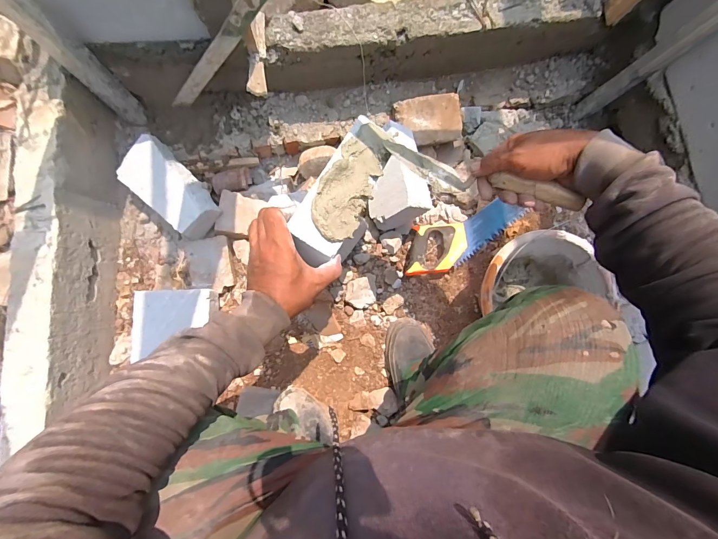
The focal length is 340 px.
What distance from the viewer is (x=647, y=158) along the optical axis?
34.0 cm

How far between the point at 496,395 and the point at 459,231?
49.8 cm

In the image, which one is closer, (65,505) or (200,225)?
(65,505)

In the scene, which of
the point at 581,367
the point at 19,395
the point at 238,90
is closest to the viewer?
the point at 581,367

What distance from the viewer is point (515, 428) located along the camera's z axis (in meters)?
0.335

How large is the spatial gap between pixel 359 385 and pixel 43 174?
716mm

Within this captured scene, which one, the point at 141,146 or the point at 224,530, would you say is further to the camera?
the point at 141,146

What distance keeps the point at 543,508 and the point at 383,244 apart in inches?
24.17

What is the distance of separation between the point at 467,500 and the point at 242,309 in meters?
0.284

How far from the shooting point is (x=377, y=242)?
31.43 inches

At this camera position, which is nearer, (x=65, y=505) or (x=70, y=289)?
(x=65, y=505)

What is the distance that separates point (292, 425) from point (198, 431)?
0.968ft

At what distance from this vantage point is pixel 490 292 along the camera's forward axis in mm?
626

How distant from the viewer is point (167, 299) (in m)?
0.671

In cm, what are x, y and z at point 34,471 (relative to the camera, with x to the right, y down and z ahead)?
(-23.8, 14.8, 24.8)

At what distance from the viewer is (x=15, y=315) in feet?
1.855

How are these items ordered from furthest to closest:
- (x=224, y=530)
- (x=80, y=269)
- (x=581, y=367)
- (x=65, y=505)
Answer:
1. (x=80, y=269)
2. (x=224, y=530)
3. (x=581, y=367)
4. (x=65, y=505)

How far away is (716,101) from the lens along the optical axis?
0.643m

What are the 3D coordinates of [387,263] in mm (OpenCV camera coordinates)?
(67, -13, 796)

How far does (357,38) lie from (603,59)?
25.19 inches

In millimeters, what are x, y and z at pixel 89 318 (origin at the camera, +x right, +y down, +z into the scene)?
(-519, 93, 648)

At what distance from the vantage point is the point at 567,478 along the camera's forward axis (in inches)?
9.67

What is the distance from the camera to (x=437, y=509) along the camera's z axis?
0.794 feet
